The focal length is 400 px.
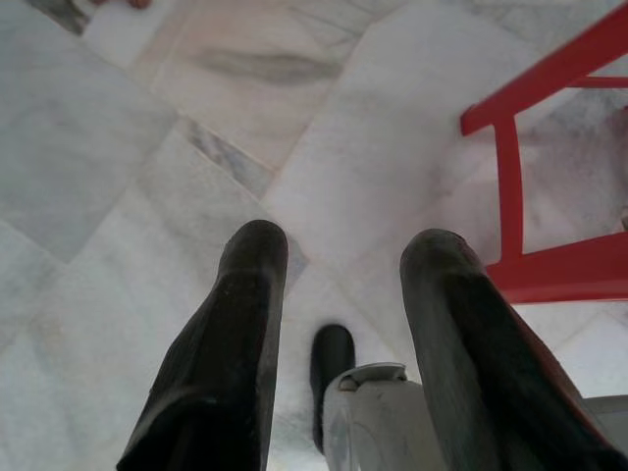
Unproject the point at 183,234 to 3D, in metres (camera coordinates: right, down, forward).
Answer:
(-0.213, -0.001, 0.646)

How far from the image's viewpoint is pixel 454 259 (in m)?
0.08

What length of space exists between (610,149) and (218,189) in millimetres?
674

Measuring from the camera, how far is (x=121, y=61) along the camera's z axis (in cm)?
67.5

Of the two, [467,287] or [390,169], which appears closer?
[467,287]

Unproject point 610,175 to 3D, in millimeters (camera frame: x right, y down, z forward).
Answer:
(507, -102, 680)

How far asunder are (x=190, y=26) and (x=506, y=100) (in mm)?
525

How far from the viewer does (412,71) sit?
688mm

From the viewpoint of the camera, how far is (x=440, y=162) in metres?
0.67

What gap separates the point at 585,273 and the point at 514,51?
470 millimetres

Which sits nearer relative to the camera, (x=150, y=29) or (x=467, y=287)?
(x=467, y=287)

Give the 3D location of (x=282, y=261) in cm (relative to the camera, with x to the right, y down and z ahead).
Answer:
(-0.7, 0.6, 8.9)

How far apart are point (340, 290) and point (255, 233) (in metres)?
0.55

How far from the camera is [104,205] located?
650mm

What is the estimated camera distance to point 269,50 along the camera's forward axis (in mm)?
681

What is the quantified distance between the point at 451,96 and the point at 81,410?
0.79 m

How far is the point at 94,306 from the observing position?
2.078ft

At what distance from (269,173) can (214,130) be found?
117mm

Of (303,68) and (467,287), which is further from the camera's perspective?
(303,68)

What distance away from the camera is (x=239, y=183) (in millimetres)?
655

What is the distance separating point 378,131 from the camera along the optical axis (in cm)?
67.2
